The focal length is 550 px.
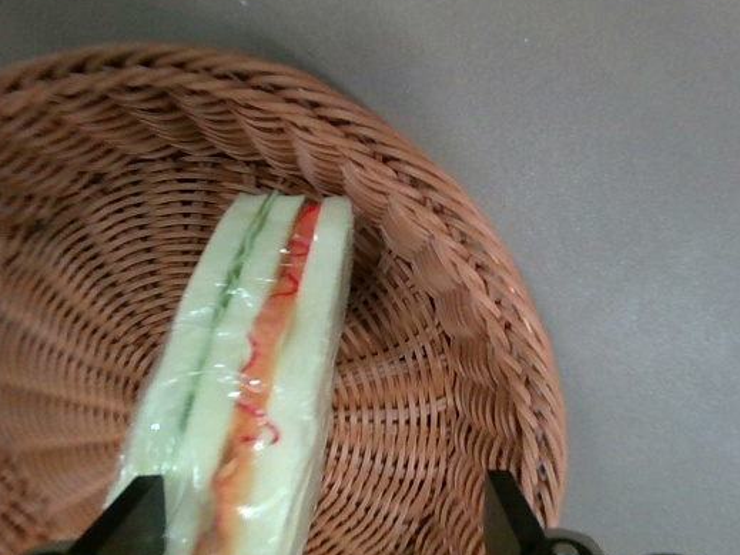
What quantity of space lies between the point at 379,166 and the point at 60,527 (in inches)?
9.45

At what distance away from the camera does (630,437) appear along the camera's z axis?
242 millimetres

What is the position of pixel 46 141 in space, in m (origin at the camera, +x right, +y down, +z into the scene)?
(-0.121, -0.051, 0.211)

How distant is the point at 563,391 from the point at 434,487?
7.2cm

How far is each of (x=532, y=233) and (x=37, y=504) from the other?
26.4 centimetres

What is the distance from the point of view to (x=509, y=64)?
216mm

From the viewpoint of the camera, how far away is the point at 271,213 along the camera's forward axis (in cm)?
19.2

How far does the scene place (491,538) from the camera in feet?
0.416

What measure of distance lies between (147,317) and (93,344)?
0.029 meters

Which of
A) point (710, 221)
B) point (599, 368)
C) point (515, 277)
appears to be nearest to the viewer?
point (515, 277)

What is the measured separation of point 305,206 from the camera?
19.6 cm

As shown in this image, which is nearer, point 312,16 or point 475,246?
point 475,246

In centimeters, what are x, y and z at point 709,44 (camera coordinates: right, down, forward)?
(13.2, -9.0, 20.4)

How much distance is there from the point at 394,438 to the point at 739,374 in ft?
0.497

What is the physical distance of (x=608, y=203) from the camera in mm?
222

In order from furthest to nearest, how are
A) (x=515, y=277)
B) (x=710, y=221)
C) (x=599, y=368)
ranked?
(x=599, y=368) > (x=710, y=221) > (x=515, y=277)

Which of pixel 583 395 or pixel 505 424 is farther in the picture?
pixel 583 395

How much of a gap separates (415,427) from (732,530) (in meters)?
0.154

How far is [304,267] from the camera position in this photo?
177 mm

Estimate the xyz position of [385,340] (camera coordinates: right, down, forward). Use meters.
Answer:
(0.007, 0.026, 0.232)

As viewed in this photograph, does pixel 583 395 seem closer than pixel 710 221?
No

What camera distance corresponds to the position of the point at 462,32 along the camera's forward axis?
0.708 feet

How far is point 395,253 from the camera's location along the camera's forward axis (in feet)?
0.734
